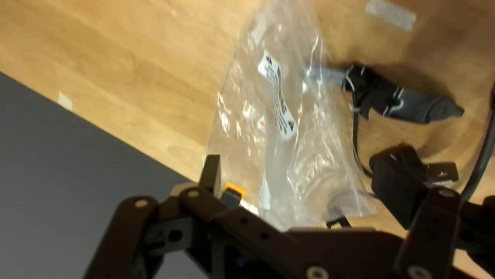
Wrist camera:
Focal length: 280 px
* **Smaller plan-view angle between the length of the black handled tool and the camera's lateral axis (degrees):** 16 degrees
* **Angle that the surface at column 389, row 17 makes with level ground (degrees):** 0 degrees
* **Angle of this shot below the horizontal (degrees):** 53 degrees
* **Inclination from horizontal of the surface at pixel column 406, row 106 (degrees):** 10 degrees
